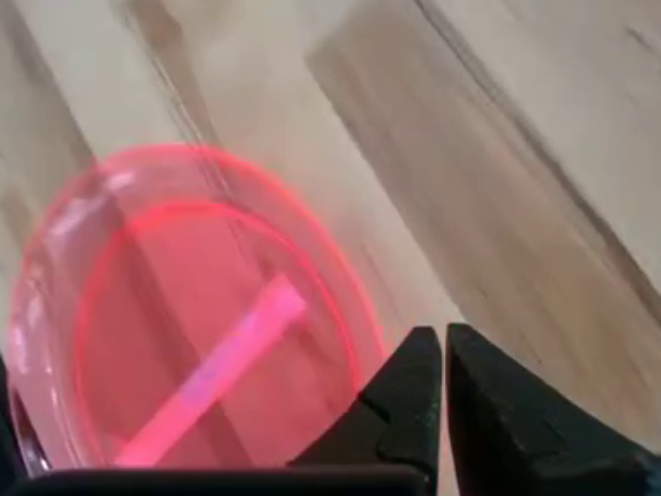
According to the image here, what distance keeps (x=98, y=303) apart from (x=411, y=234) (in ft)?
0.434

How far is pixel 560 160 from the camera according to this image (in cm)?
13.7

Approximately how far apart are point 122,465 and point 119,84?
143 mm

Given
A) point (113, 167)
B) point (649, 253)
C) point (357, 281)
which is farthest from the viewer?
point (113, 167)

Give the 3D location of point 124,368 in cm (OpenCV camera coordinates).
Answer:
(-7.7, 4.5, 22.1)

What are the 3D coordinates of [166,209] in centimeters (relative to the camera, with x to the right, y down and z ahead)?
(-5.7, -1.3, 20.6)

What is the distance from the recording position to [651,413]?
129mm

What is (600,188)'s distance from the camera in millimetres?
133

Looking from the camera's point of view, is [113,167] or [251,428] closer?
[251,428]

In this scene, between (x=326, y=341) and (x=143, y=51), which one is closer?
(x=326, y=341)

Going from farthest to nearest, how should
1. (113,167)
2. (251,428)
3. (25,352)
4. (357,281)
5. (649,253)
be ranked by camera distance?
(25,352) > (113,167) > (251,428) > (357,281) > (649,253)

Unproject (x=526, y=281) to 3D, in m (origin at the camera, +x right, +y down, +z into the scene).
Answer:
(0.051, 0.009, 0.143)

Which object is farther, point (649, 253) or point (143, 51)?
point (143, 51)

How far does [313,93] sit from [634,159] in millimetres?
92

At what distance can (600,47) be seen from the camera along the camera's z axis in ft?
0.430

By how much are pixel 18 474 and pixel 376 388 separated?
22.6cm

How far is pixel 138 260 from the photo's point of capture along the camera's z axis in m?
0.214

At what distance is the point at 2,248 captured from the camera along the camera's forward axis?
25.4 centimetres

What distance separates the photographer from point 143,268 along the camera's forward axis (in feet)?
0.698

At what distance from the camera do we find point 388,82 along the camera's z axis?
0.160m

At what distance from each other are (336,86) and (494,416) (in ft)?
0.404

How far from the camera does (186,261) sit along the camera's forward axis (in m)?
0.202

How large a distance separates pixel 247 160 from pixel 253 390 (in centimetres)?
7.5
